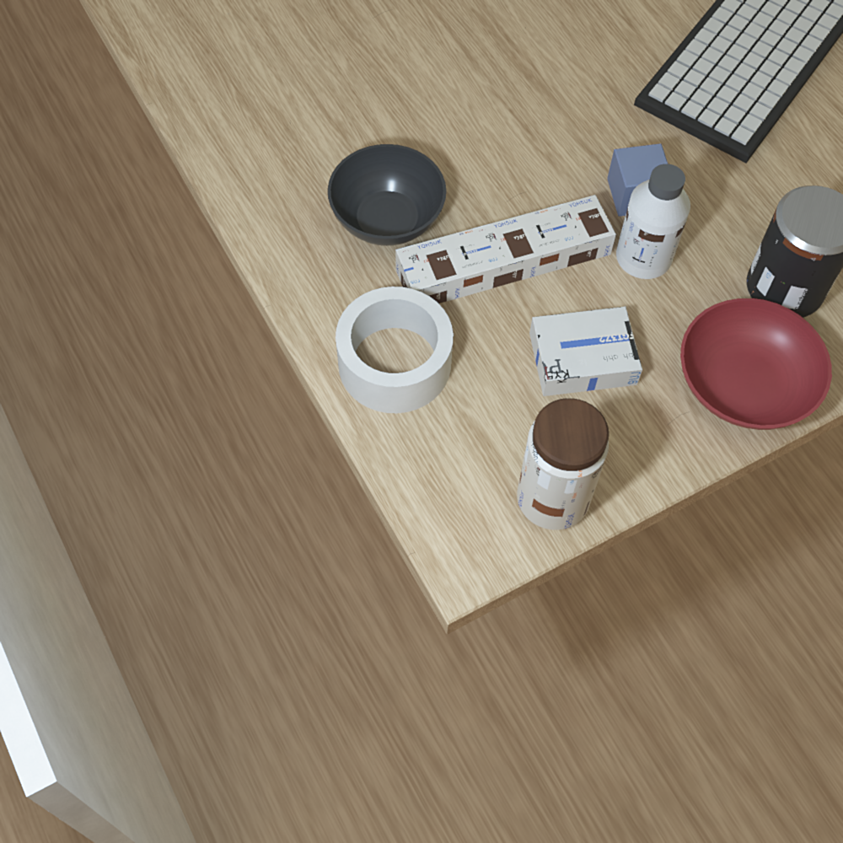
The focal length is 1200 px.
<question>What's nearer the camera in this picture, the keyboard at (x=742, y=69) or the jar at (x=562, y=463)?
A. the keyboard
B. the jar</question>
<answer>B.</answer>
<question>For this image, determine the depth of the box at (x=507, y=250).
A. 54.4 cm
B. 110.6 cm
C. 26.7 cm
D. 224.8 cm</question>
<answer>B.</answer>
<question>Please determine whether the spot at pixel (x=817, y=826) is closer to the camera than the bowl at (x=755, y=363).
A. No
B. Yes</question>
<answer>A.</answer>
